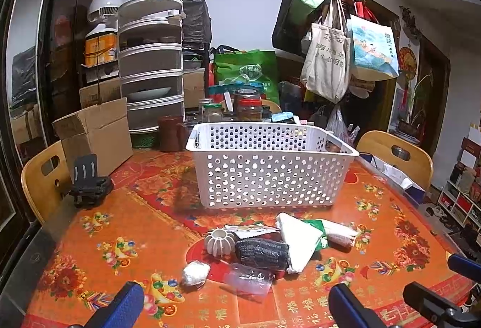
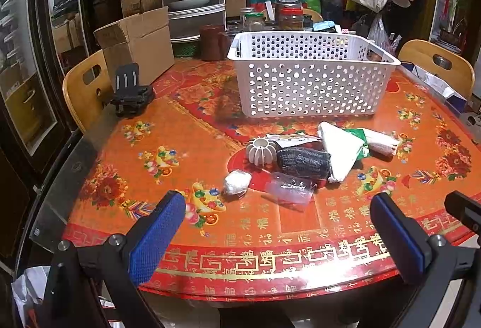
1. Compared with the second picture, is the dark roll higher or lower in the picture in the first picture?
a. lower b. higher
a
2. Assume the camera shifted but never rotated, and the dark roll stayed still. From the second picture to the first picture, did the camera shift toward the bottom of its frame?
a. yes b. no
b
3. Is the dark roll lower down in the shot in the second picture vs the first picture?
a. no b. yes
a
